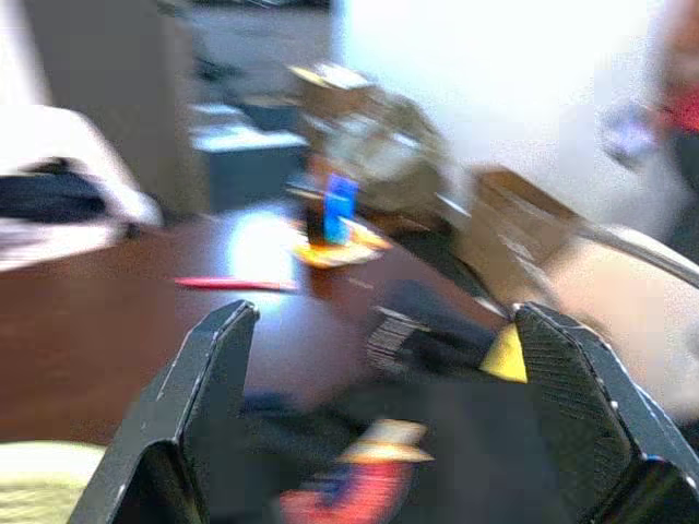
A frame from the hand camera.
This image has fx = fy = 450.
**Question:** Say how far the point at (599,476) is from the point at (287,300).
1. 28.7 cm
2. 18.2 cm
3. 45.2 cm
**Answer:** 3

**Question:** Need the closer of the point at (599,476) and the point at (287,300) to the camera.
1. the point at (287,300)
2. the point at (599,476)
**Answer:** 2

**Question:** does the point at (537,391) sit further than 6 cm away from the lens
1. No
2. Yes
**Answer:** 2

